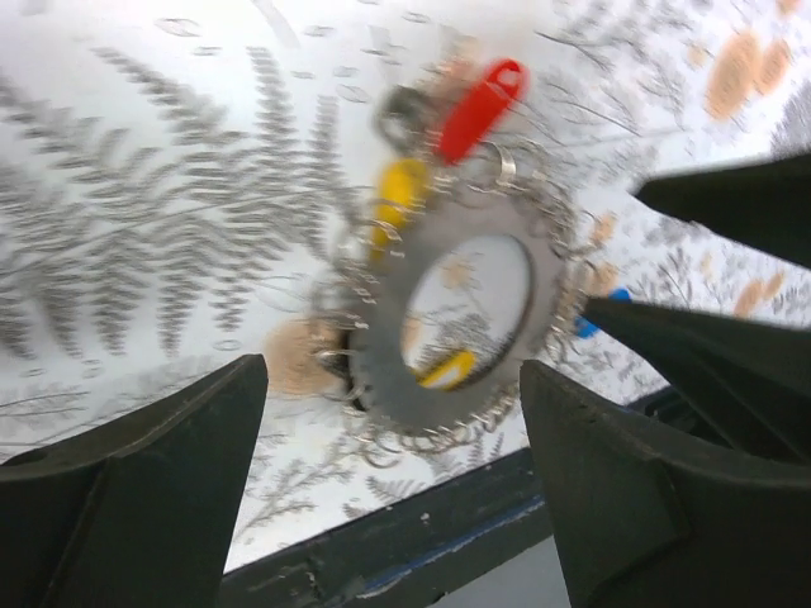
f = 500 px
[request] Estimate the camera-relative 3D coordinates of the yellow tag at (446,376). Units: cm. Axes: x right, y down, z forward.
[reply] [2.7, 3.6, 26.3]
[request] Relative to the camera, where is the red key? Axes are x right, y down, z forward; units are cm.
[reply] [4.1, -8.6, 19.0]
